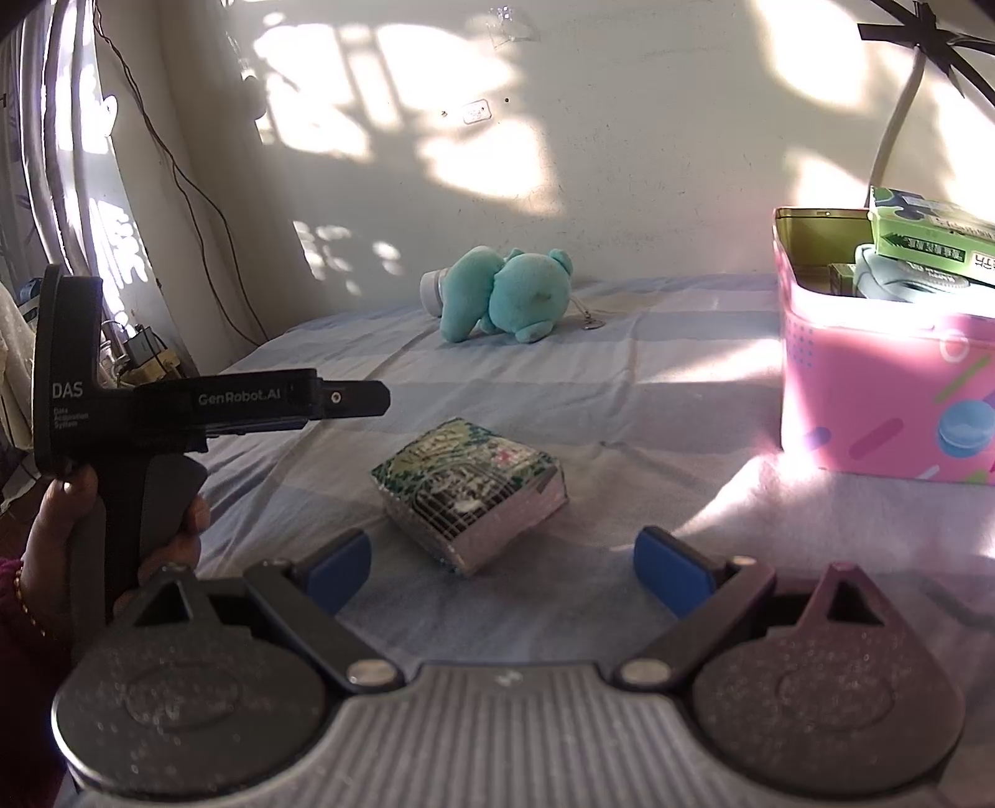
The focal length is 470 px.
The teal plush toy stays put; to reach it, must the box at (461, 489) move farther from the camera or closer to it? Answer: farther
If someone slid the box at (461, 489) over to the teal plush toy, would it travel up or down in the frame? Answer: up
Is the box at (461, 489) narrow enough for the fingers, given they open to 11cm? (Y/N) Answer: Y
